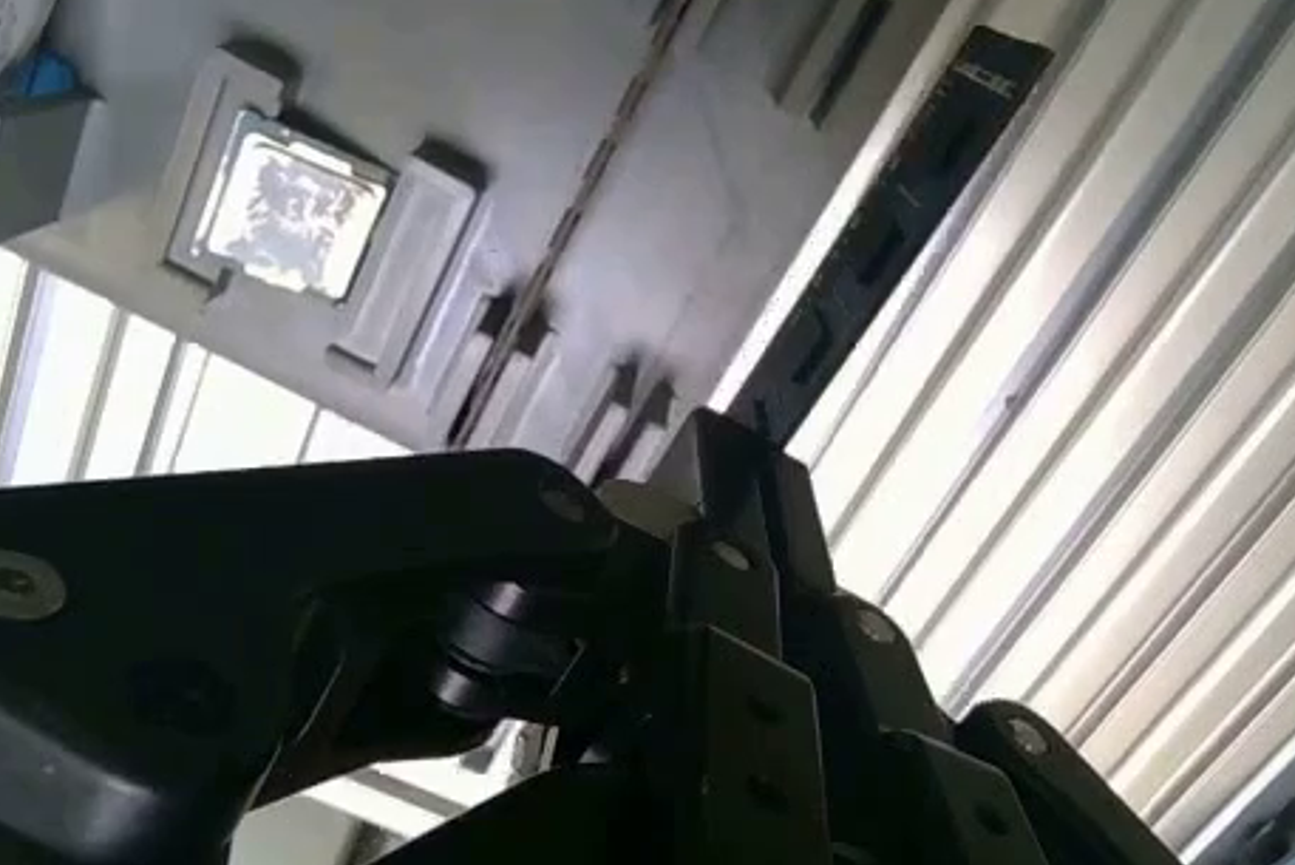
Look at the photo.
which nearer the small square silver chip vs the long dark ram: long dark ram
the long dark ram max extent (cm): 6
